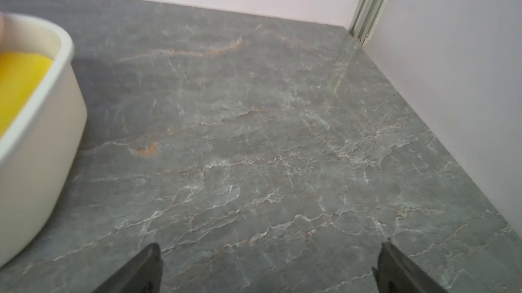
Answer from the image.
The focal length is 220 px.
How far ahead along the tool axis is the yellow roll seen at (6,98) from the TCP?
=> Approx. 6.7 cm.
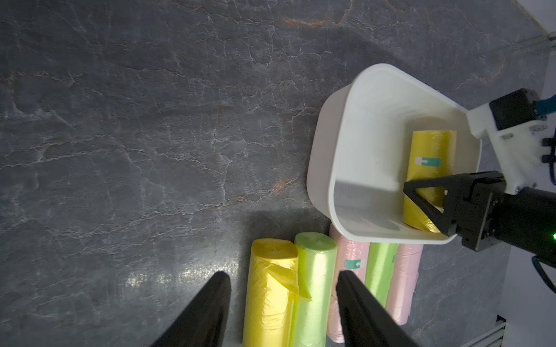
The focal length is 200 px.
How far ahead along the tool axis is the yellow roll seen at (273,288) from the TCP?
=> Approx. 5.8 cm.
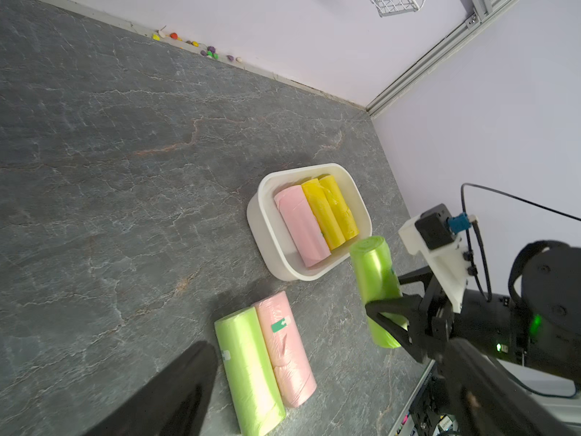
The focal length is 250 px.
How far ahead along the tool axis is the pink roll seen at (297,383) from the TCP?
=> Approx. 12.5 cm.
